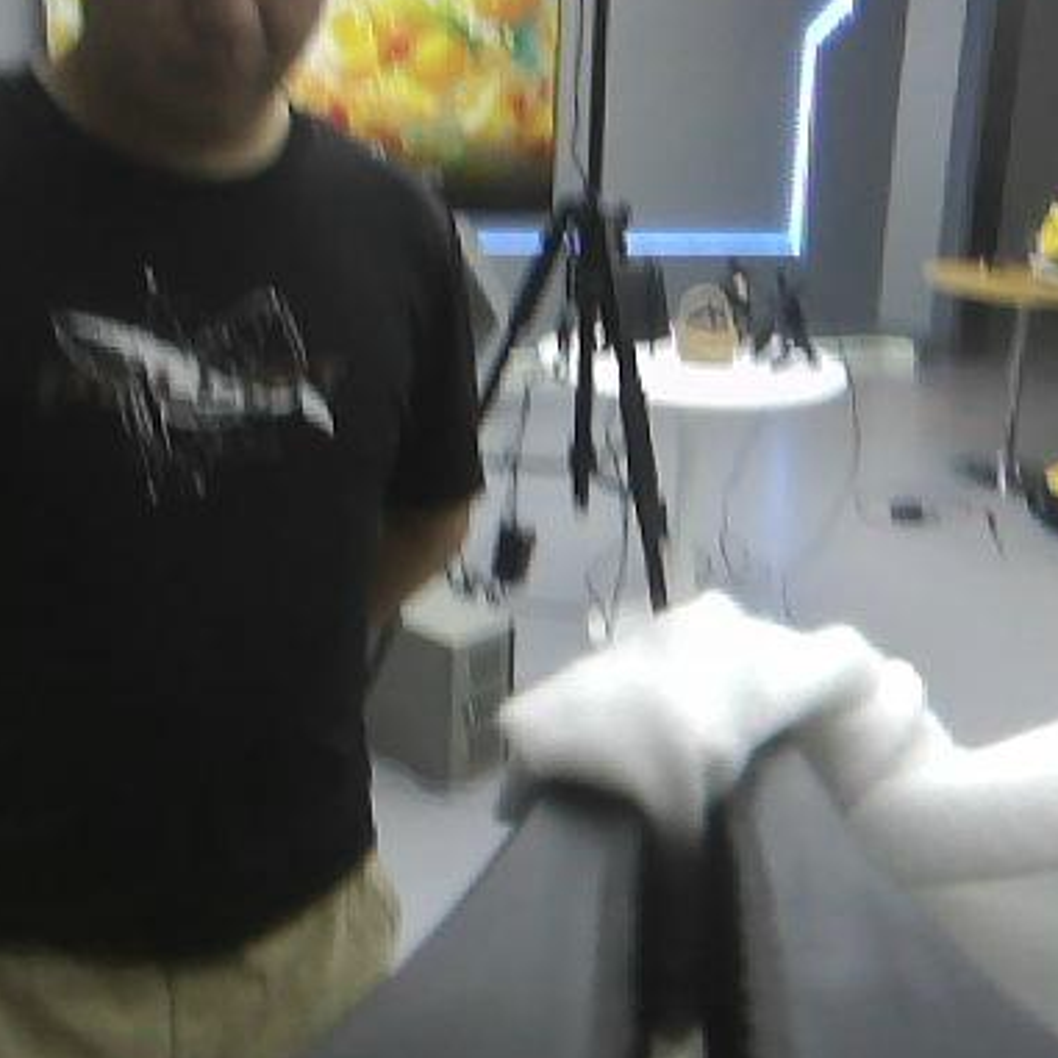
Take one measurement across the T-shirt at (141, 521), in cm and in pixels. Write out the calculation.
Real size ≈ 42.0 cm
Edges: (141, 165), (141, 956)
Apparent size = 956 - 165 = 791 px
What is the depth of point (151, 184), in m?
0.661
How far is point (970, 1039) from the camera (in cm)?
6.8
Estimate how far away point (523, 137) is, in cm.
493.7
